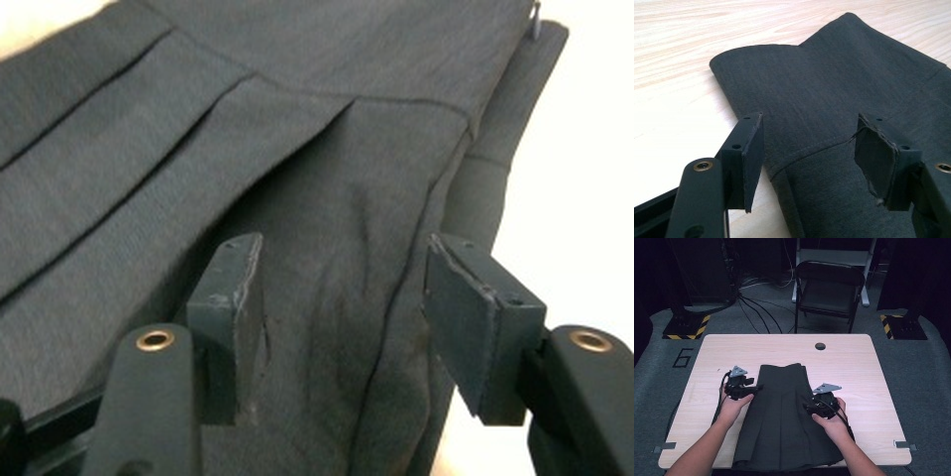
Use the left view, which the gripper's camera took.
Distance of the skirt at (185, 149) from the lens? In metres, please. 0.178m
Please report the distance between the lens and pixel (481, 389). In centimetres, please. 7.4cm
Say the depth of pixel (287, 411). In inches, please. 4.1in
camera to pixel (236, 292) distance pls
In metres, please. 0.074m
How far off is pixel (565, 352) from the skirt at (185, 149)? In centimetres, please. 15.5cm
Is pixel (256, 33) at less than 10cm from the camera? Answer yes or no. no
